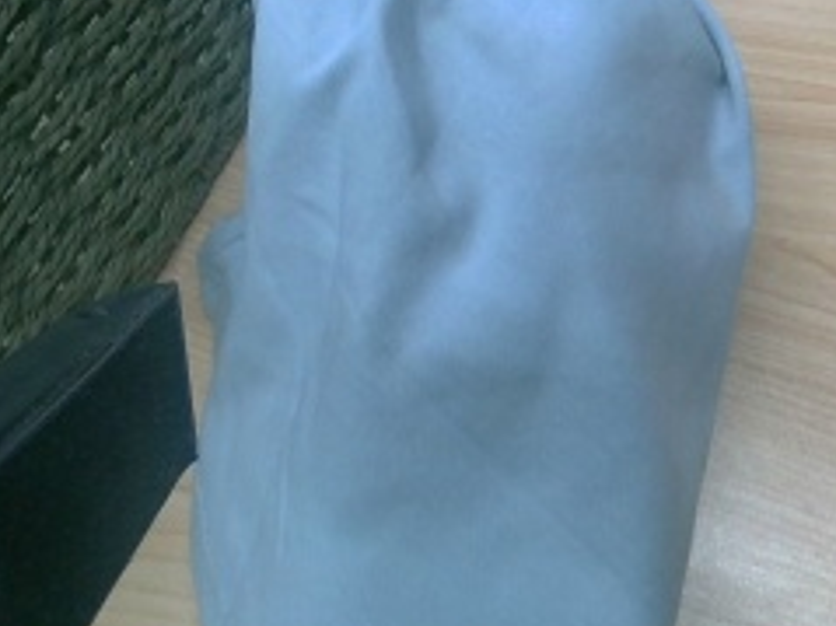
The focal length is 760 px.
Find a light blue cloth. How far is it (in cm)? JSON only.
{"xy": [473, 267], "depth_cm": 13.1}
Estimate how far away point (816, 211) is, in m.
0.213
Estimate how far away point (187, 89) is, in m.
0.221
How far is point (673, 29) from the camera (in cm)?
17.0
